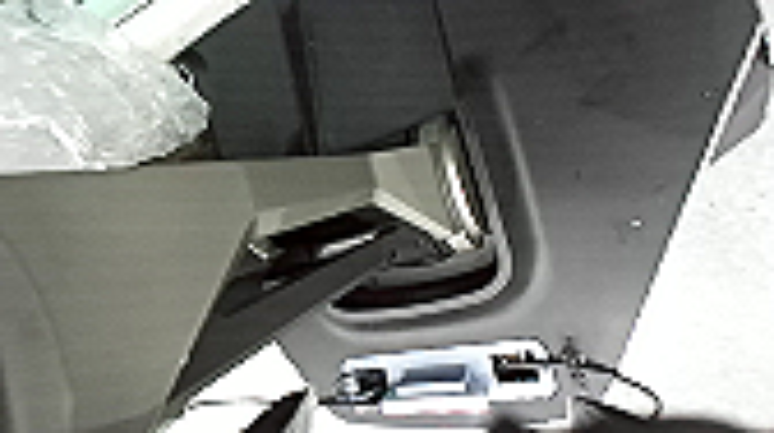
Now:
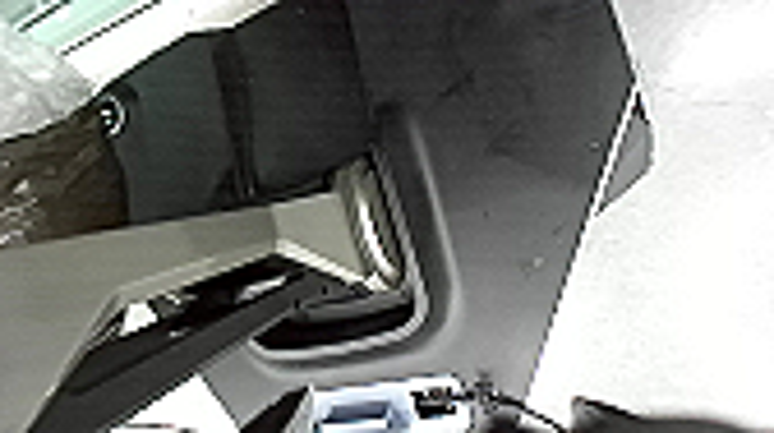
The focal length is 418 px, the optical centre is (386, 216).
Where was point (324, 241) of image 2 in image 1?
[418, 194]
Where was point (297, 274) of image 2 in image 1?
[389, 227]
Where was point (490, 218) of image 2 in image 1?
[581, 176]
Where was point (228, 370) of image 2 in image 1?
[303, 334]
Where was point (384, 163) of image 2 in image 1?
[465, 120]
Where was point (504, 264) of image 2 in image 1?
[596, 225]
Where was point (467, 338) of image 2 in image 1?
[554, 303]
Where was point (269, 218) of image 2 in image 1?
[367, 167]
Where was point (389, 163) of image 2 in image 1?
[469, 121]
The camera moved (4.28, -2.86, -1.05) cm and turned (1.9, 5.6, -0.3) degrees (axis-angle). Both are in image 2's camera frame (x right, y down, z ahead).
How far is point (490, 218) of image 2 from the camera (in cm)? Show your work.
In image 1: (581, 176)
Lens distortion: small
With the camera's turn undone = (581, 176) rotated by (-1.9, -5.6, 0.3) degrees = (533, 192)
Shift in x = 533 − 490 = 43 px
Pixels from centre = 533 − 386 = 147 px
Depth = (focal length × move right − pixels from centre × move ahead) ÷ shift = (418 × 4.28 − 147 × (-1.05)) ÷ 43 = (1789.04 − (-154.35)) ÷ 43 = 1943.39 ÷ 43 = 45.2 cm
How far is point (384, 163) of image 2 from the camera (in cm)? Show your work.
In image 1: (465, 120)
Lens distortion: small
With the camera's turn undone = (465, 120) rotated by (-1.9, -5.6, 0.3) degrees = (423, 136)
Shift in x = 423 − 384 = 39 px
Pixels from centre = 423 − 386 = 37 px
Depth = (focal length × move right − pixels from centre × move ahead) ÷ shift = (418 × 4.28 − 37 × (-1.05)) ÷ 39 = (1789.04 − (-38.85)) ÷ 39 = 1827.89 ÷ 39 = 46.9 cm
